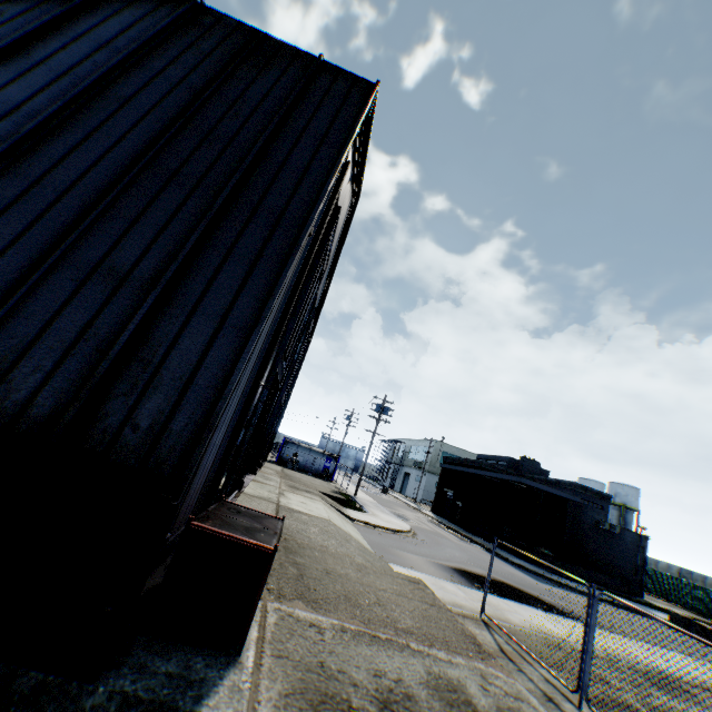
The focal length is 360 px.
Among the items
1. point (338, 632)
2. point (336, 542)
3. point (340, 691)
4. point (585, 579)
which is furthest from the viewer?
point (585, 579)

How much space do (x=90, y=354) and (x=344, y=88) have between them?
25.5ft

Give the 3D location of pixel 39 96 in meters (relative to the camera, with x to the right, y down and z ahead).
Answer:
(-5.19, -4.26, 5.84)

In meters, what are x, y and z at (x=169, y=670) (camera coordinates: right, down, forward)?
(-1.90, 3.21, 3.63)

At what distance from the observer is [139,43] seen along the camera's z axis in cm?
682

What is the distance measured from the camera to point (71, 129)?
5.72 m

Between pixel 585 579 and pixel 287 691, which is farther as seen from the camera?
pixel 585 579

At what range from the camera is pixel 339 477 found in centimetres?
5147

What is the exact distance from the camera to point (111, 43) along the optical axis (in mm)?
6801

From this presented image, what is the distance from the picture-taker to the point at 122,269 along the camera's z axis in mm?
4938

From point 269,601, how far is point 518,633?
831cm

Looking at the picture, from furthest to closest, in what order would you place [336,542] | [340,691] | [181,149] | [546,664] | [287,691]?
[336,542] > [546,664] > [181,149] > [340,691] > [287,691]

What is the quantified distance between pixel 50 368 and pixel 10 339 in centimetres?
60

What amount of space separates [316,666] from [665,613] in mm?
32954

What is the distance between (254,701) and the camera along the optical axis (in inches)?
142

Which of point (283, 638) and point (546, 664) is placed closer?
point (283, 638)

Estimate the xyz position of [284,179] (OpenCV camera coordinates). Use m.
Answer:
(-1.30, -3.20, 6.45)

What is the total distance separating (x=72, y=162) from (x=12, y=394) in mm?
3731

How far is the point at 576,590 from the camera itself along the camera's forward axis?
22453 millimetres

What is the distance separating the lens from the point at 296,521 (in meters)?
12.2

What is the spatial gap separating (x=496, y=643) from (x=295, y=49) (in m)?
15.1

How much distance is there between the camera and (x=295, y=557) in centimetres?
839

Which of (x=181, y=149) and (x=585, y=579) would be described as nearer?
(x=181, y=149)
